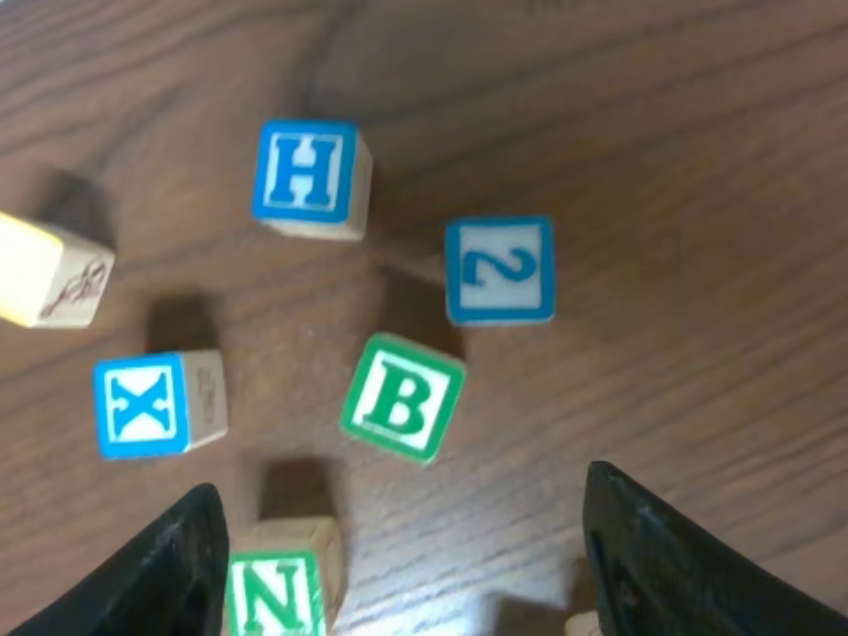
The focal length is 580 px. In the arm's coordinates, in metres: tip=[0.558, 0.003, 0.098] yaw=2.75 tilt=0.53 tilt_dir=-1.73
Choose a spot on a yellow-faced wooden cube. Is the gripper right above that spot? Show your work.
Yellow-faced wooden cube: pixel (37, 271)
Spot straight below the gripper: (422, 457)
Offset right in the picture ≈ -0.125 m
Offset up in the picture ≈ 0.056 m
Picture right, in the arm's axes = (cos(yaw), sin(yaw)) = (cos(2.75), sin(2.75)) = (-0.924, 0.382)
Picture up, in the arm's axes = (-sin(yaw), cos(yaw)) = (-0.382, -0.924)
Move = offset right · picture right + offset up · picture up = -0.125 · (-0.924, 0.382) + 0.056 · (-0.382, -0.924) = (0.094, -0.099) m
New position = tip + move = (0.558, 0.003) + (0.094, -0.099) = (0.652, -0.096) m
Length of the move = √(0.094² + (-0.099)²) = 0.137 m
Lined up (within 0.02 m)? 0.137 ≥ 0.02, so no
